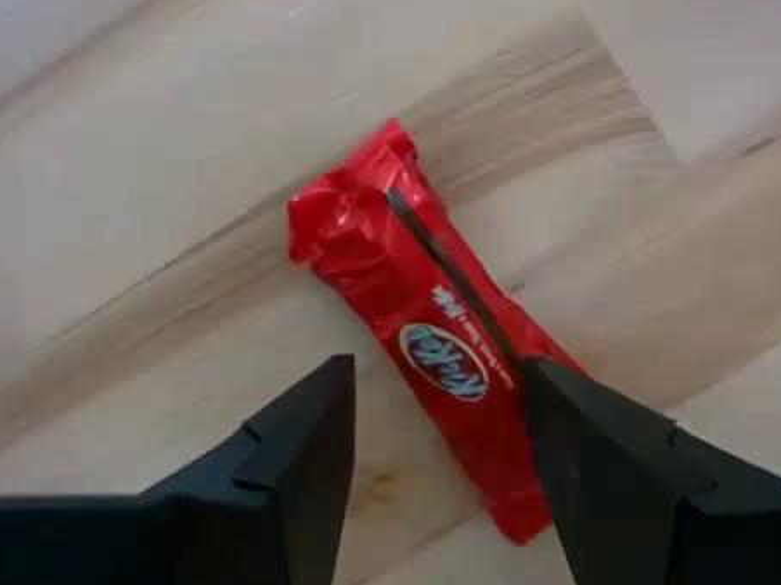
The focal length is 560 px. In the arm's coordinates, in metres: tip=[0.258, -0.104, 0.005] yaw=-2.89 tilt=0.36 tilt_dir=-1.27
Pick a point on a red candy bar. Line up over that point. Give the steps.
Red candy bar: pixel (428, 319)
Where the gripper would land: (441, 376)
Error right in the image ≈ -0.003 m
Error up in the image ≈ 0.011 m
Image right, in the arm's axes = (cos(yaw), sin(yaw)) = (cos(-2.89), sin(-2.89)) = (-0.969, -0.249)
Image up, in the arm's axes = (-sin(yaw), cos(yaw)) = (0.249, -0.969)
Move = error right * image right + error up * image up = -0.003 * (-0.969, -0.249) + 0.011 * (0.249, -0.969) = (0.006, -0.010) m
New position = tip + move = (0.258, -0.104) + (0.006, -0.010) = (0.264, -0.114) m
Distance to move = sqrt(0.006^2 + (-0.010)^2) = 0.012 m
Lined up before moving (within 0.02 m)? 0.012 < 0.02, so yes
